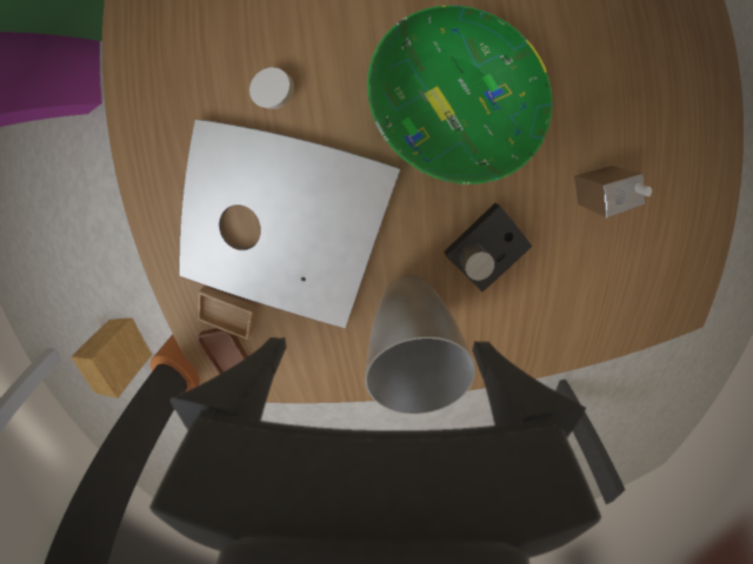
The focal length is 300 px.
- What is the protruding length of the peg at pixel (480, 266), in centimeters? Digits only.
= 2.5
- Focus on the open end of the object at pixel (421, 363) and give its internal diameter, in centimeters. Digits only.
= 8.2
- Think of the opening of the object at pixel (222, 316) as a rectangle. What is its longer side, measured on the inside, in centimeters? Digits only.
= 6.7
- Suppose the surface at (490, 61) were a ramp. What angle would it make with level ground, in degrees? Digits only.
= 39
